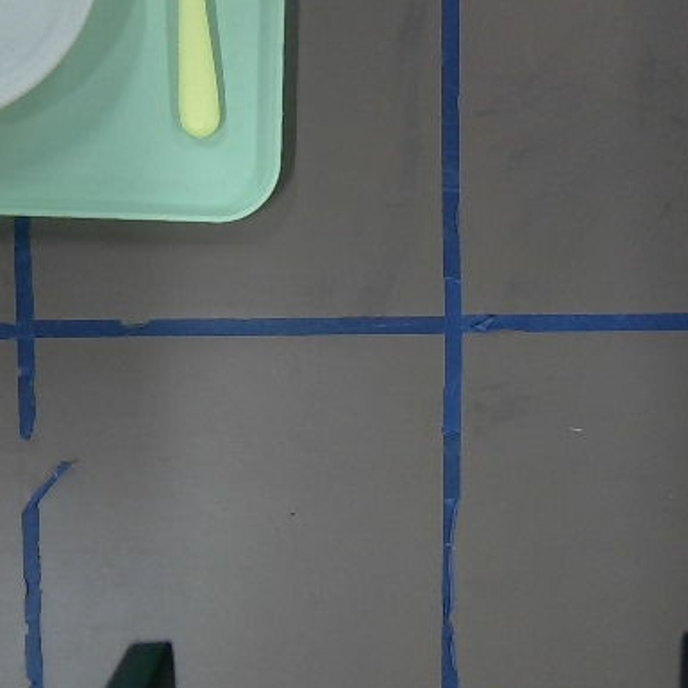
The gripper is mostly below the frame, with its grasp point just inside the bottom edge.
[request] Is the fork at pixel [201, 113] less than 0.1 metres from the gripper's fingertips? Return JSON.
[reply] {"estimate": false}
